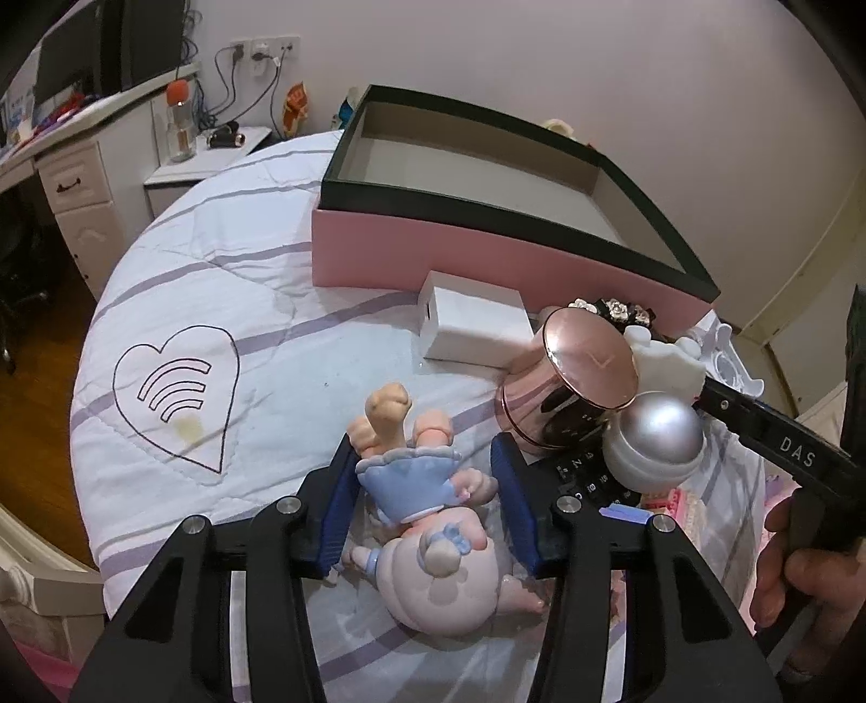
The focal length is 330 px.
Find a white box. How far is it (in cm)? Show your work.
Position in the image: (470, 320)
Endpoints: (419, 313), (531, 328)
Apparent size = √((531 − 419)² + (328 − 313)²) = 113 px
Actual size ≈ 5.3 cm
Depth = focal length × actual size ÷ apparent size = 330 × 5.3 ÷ 113 = 15.5 cm
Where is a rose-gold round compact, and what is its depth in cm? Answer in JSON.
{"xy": [578, 372], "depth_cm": 10.6}
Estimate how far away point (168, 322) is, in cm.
12.1
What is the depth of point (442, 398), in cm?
13.9
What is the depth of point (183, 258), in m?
0.143
